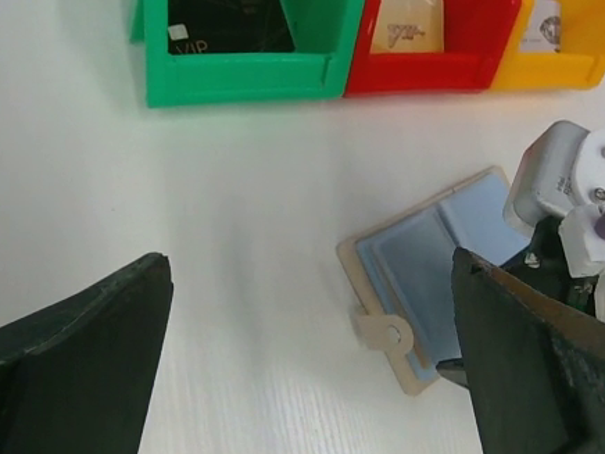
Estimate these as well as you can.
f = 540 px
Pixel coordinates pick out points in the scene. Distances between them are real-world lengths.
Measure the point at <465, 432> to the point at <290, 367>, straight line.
Taking depth into account, the point at <465, 432> and the point at <290, 367> are 12.6 centimetres apart.
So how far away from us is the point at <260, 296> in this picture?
Along the camera's viewing axis, the point at <260, 296> is 31.6 centimetres out.
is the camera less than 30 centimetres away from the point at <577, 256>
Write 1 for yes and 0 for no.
1
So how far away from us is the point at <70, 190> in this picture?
The point at <70, 190> lies at roughly 28.7 centimetres from the camera.
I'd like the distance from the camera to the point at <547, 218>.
Seen from the camera, the point at <547, 218> lies at a depth of 18.4 centimetres.
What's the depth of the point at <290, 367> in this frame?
Looking through the camera, the point at <290, 367> is about 31.3 centimetres away.
